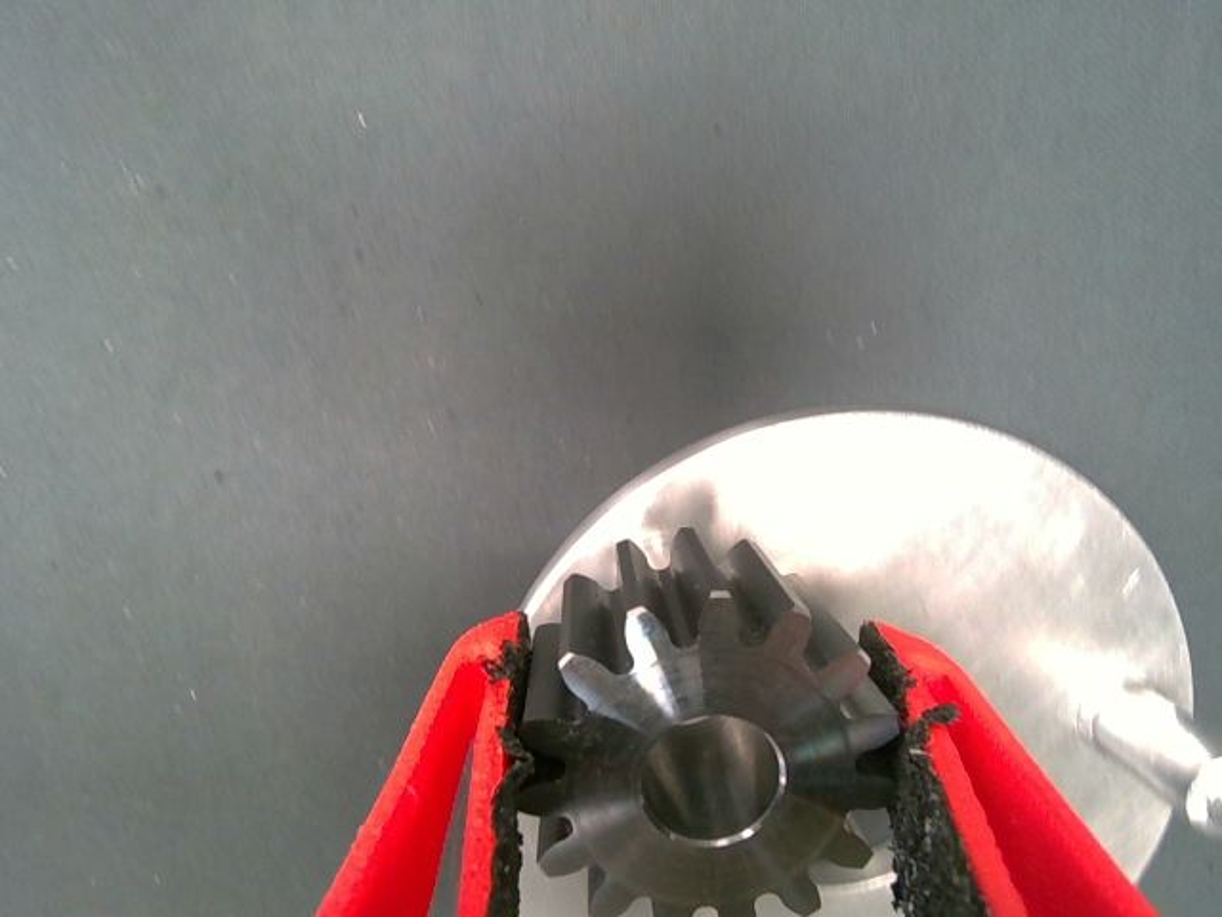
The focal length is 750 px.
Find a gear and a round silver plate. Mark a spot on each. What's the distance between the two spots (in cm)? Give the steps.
Gear: at (701, 715), depth ≈ 7.8 cm
Round silver plate: at (936, 526), depth ≈ 13.1 cm
Offset across the image ≈ 5.0 cm
Depth offset = 13.1 - 7.8 = 5.3 cm
Total distance = √(offset across the image² + depth offset²) = √(5.0² + 5.3²) = 7.3 cm
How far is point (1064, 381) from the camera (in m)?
0.133
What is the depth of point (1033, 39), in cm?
12.0
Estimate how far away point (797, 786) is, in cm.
7.9
